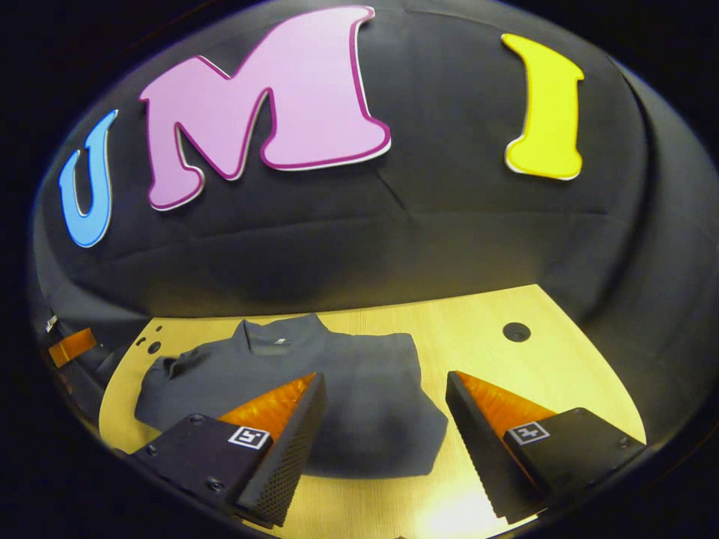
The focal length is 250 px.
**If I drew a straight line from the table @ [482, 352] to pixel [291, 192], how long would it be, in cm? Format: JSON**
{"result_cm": 39}

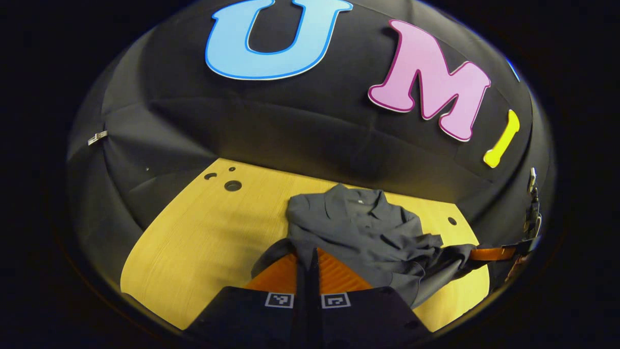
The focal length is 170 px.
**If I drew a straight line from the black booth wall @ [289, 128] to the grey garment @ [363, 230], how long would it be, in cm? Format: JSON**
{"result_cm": 34}

